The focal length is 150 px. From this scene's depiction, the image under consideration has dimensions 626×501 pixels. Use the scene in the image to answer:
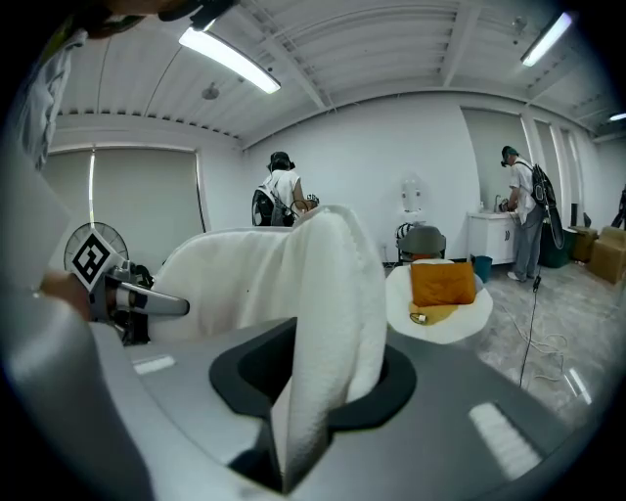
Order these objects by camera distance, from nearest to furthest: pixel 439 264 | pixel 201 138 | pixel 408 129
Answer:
pixel 439 264 → pixel 408 129 → pixel 201 138

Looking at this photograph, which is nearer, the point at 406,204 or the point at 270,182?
the point at 270,182

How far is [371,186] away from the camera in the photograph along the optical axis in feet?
6.578

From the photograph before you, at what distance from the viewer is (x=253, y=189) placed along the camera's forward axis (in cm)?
290.8

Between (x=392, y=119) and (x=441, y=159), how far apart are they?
0.889 metres

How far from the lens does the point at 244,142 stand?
2.542m

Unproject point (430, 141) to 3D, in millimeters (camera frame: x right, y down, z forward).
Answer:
(1589, -1475, 1471)

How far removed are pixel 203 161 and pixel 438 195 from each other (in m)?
3.704

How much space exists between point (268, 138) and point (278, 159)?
1898 millimetres

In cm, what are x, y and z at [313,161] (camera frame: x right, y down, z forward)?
(-4.5, -142.6, 225.8)

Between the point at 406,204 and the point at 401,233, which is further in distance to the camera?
the point at 406,204

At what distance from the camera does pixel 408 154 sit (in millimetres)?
1661

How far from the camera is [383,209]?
2015 mm

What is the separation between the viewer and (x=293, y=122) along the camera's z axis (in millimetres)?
2054

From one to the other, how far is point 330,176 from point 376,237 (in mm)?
1198

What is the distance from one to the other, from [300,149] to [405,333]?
283.5 centimetres

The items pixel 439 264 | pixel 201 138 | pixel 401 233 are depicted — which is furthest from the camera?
pixel 201 138

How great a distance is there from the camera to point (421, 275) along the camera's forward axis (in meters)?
1.092

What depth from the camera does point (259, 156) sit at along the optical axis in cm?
263.5

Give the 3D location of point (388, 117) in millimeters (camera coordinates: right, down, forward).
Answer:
(1055, -1888, 1605)

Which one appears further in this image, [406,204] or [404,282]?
[406,204]

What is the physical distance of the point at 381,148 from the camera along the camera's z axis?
178.7 centimetres

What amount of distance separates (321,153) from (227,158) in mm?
1830
